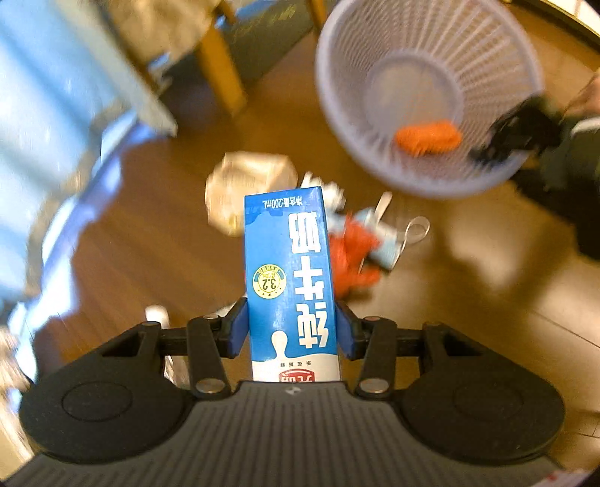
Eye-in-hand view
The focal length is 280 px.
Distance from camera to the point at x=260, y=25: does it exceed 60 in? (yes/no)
no
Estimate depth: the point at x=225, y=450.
Depth: 0.041 m.
